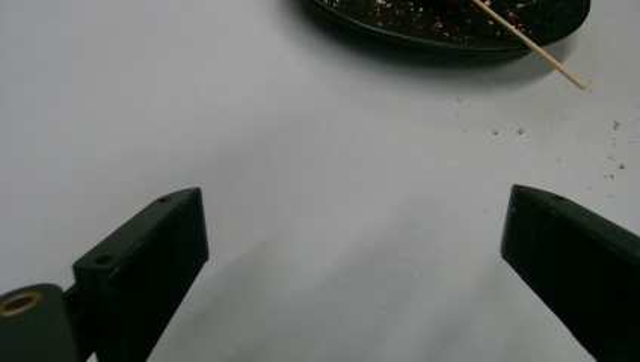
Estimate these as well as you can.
Between the point at (621, 312) and the point at (32, 201), the greater distance from the camera belongs to the point at (32, 201).
The depth of the point at (589, 33) is 22.5 centimetres.
The Euclidean distance from the point at (32, 201) to the point at (9, 237) measures 1.5 centimetres.
